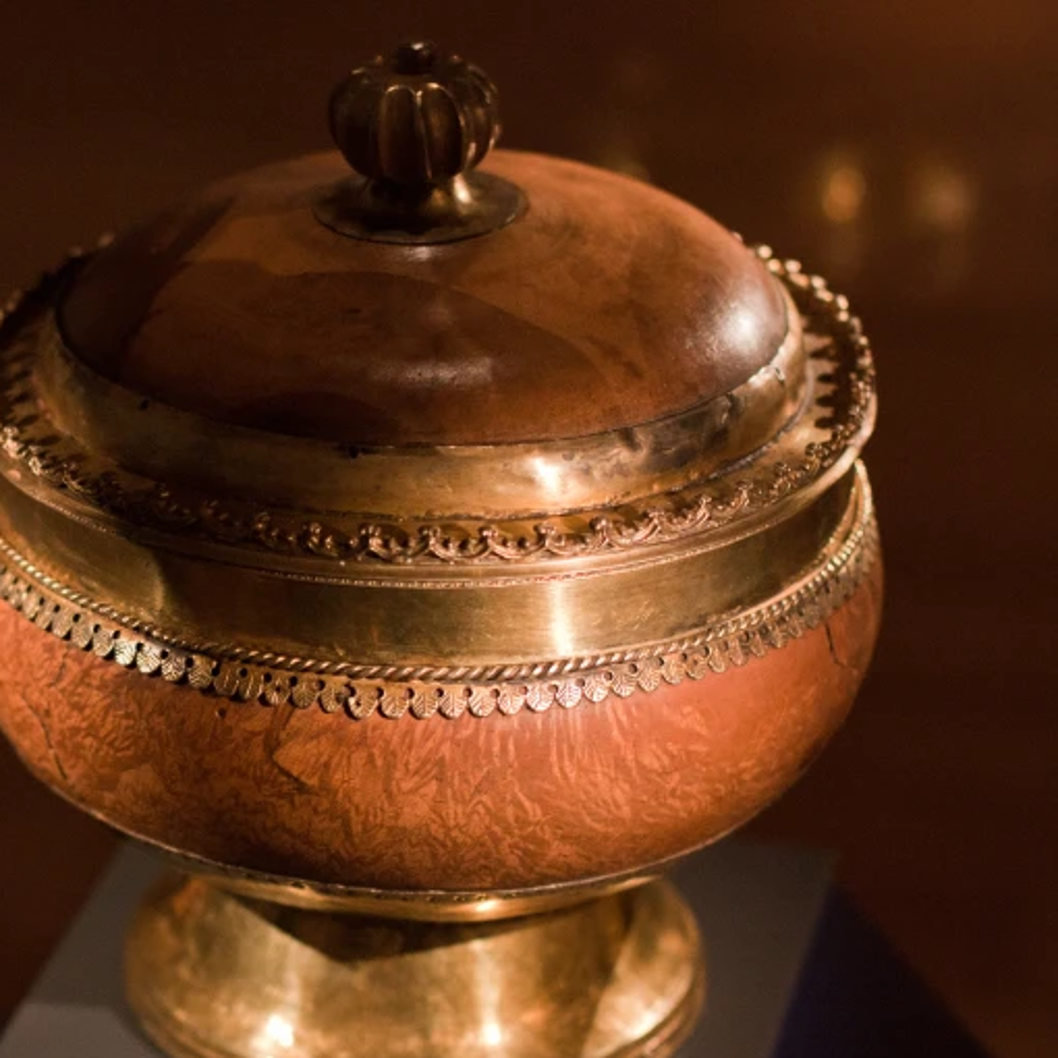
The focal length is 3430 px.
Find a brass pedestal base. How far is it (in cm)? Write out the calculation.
Pixel: (413, 1005)
Opposite edges: (131, 996), (695, 1009)
Apparent size = √((695 − 131)² + (1009 − 996)²) = 564 px
True size ≈ 12.0 cm
Depth = focal length × true size / apparent size = 3430 × 12.0 / 564 = 73.0 cm
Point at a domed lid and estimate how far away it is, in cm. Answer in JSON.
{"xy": [413, 349], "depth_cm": 63.8}
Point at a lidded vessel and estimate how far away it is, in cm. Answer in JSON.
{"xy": [422, 592], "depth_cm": 63.2}
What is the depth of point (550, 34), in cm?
90.6
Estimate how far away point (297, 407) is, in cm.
63.6
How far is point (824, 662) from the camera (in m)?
0.672
